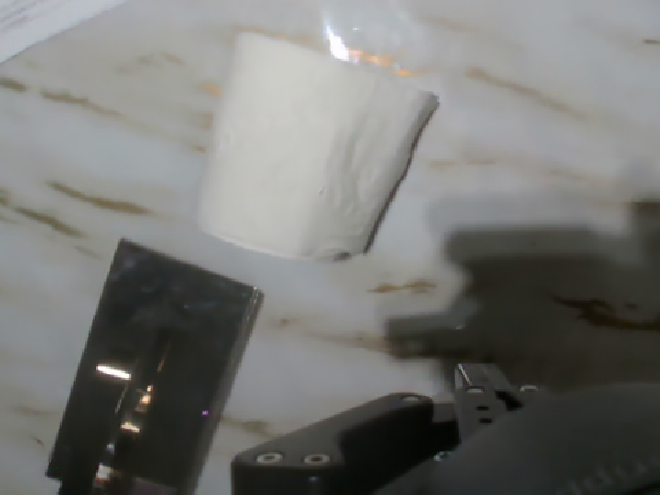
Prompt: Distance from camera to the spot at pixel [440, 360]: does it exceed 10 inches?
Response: yep

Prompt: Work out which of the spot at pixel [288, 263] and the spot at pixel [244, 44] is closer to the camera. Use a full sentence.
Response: In the comparison between the spot at pixel [288, 263] and the spot at pixel [244, 44], the closer to the camera is the spot at pixel [244, 44].

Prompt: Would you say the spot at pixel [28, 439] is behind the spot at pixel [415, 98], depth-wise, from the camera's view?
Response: yep

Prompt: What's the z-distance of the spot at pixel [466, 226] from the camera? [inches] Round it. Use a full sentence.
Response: The distance from the camera to the spot at pixel [466, 226] is 16 inches.

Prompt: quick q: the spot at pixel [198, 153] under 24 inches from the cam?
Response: yep

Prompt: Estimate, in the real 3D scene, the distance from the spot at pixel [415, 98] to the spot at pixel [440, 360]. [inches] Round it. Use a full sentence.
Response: The distance of the spot at pixel [415, 98] from the spot at pixel [440, 360] is about 7 inches.

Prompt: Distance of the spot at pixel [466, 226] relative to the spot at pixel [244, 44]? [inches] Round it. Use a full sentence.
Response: Taking depth into account, the spot at pixel [244, 44] and the spot at pixel [466, 226] are 7 inches apart.

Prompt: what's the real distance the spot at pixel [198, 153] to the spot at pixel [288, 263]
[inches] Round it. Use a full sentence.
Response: As the crow flies, the spot at pixel [198, 153] to the spot at pixel [288, 263] is 4 inches.

